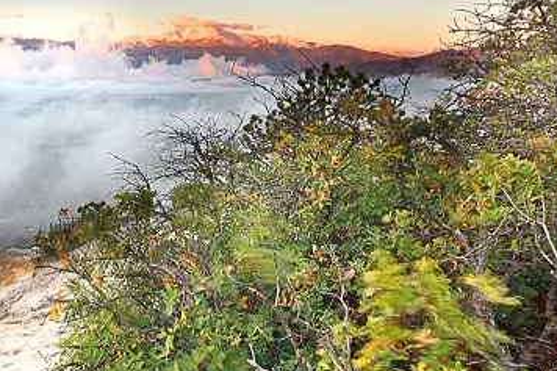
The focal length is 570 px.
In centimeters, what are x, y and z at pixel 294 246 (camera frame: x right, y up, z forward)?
(11, -59, 582)

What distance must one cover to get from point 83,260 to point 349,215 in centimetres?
308

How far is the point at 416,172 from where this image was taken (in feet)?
22.4

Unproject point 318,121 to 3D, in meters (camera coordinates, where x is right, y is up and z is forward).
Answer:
(0.62, 1.14, 10.31)

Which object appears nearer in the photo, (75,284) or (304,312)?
(304,312)

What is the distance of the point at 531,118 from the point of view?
4.01 m

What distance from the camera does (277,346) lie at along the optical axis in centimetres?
591

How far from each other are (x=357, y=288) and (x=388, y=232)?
170 centimetres

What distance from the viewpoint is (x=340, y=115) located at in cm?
1067

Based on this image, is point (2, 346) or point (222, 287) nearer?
point (222, 287)

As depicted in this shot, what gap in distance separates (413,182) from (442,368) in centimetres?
444

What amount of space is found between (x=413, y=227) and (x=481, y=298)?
2.88 metres

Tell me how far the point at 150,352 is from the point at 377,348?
2.72 metres

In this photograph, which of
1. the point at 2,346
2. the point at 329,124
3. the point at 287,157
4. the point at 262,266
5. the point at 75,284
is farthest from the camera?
the point at 2,346

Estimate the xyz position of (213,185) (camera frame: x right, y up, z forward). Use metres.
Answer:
(-1.01, 0.00, 8.54)

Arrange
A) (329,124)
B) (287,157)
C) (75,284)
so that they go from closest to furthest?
1. (75,284)
2. (287,157)
3. (329,124)

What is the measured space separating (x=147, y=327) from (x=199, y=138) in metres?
4.89

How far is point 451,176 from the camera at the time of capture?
23.3 ft

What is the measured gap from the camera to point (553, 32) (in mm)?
4611

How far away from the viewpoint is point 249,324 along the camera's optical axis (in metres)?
5.10

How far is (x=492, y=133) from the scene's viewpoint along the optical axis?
5.18 m

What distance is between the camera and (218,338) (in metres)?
4.83

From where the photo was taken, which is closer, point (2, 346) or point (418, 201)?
point (418, 201)
